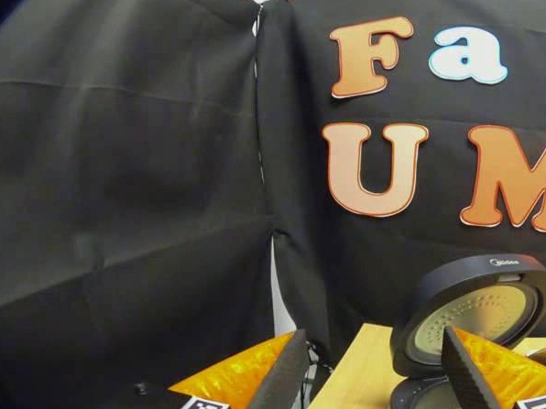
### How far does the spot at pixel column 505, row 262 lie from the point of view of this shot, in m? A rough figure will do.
about 0.24 metres

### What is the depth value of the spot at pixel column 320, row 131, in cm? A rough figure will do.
about 93 centimetres

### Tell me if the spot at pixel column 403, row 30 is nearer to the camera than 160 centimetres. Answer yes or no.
yes

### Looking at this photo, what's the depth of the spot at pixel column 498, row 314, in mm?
about 280 millimetres

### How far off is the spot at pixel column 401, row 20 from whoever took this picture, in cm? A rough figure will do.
about 71 centimetres

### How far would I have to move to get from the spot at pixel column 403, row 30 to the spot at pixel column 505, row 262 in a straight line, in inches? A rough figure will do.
about 34 inches

